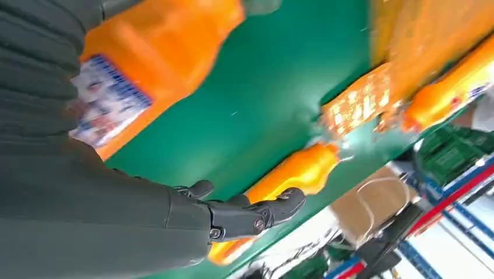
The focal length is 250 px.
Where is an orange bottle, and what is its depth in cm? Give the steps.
Position in the image: (445, 96)
Edge pixels: (444, 77), (465, 104)
Size in the image = sqrt((465 - 444)**2 + (104 - 77)**2) = 34 px
Real size ~ 6.5 cm
Distance = focal length * real size / size in the image = 250 * 6.5 / 34 = 47.8 cm
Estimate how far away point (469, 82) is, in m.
0.449
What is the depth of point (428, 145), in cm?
247.3
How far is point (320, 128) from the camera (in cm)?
42.9
